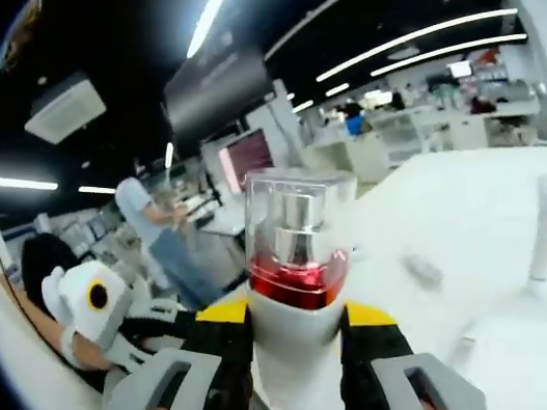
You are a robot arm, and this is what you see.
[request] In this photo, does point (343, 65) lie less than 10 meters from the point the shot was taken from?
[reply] Yes.
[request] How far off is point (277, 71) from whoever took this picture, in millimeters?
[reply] 4097
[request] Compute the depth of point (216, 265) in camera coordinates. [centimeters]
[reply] 180.7
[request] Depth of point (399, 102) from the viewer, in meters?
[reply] 3.610
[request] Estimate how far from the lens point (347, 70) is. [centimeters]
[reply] 401.6
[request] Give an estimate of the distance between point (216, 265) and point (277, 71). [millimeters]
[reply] 4108
